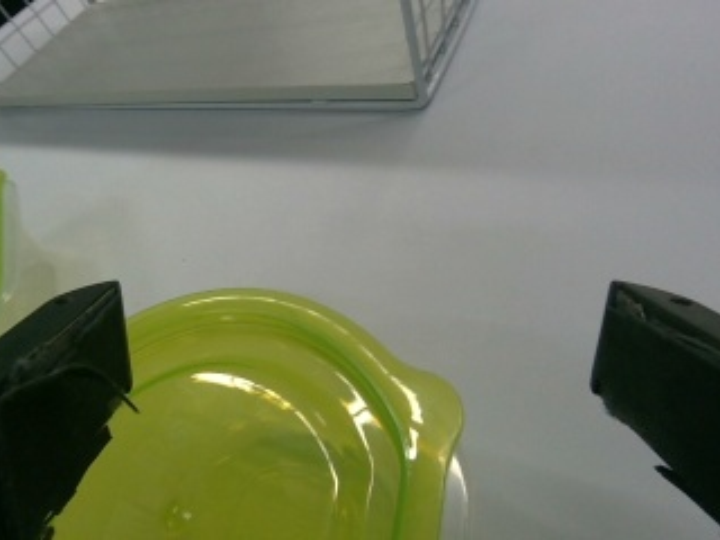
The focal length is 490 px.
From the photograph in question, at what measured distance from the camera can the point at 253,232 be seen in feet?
0.74

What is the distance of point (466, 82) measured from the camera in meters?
0.25

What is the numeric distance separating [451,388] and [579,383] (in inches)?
1.47

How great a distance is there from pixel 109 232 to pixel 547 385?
0.23 m

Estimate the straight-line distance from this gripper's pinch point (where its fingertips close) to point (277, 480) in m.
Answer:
0.06

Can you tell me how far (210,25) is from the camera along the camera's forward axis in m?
0.34

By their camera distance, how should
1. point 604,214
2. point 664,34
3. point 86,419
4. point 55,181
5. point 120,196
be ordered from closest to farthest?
point 86,419 → point 604,214 → point 664,34 → point 120,196 → point 55,181

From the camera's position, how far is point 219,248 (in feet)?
0.74

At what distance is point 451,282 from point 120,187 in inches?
8.08

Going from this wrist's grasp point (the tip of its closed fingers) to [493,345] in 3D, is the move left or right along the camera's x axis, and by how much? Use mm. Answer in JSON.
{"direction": "right", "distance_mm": 45}

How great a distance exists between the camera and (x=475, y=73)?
9.97 inches

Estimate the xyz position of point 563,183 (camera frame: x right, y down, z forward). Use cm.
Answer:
(7.9, -3.4, 19.8)

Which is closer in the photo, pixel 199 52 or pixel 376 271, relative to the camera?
pixel 376 271

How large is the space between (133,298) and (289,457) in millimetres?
127

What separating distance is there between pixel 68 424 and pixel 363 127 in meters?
0.21

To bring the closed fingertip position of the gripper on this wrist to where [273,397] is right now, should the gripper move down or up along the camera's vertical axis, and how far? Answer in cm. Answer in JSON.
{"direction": "down", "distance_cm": 3.2}

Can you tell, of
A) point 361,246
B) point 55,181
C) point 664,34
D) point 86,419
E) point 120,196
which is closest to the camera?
point 86,419

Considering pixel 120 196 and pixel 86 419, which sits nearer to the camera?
pixel 86 419

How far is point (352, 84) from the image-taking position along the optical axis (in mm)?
250

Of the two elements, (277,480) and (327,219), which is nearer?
(277,480)

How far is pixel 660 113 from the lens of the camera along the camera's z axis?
0.678ft

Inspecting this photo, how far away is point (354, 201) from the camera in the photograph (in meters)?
0.22

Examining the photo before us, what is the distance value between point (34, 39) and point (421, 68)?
430mm

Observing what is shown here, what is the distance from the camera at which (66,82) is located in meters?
0.36

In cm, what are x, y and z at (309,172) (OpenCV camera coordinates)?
(-2.6, -4.8, 24.1)

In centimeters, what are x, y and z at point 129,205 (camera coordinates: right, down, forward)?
(-13.1, -3.6, 26.5)

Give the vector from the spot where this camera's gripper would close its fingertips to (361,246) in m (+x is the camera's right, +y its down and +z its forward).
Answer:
(0.001, -0.016, 0.093)
